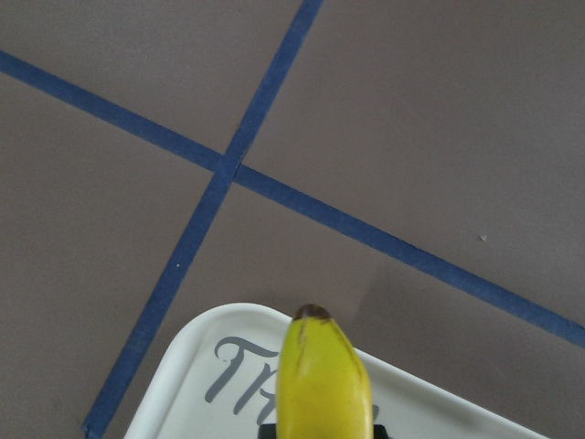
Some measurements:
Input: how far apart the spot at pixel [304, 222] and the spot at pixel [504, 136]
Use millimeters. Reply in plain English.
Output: Straight-line distance, the spot at pixel [304, 222] to the spot at pixel [504, 136]: 113 millimeters.
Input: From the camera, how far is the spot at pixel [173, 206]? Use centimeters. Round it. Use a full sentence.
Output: The spot at pixel [173, 206] has a depth from the camera of 20 centimeters.
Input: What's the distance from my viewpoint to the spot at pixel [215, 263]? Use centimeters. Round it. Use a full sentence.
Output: The z-distance from the camera to the spot at pixel [215, 263] is 20 centimeters.
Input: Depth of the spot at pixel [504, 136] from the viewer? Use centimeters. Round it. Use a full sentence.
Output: Relative to the camera, the spot at pixel [504, 136] sits at a depth of 22 centimeters.
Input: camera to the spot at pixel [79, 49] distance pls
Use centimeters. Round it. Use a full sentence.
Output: Along the camera's viewing axis, the spot at pixel [79, 49] is 21 centimeters out.
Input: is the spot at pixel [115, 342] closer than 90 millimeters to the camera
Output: No
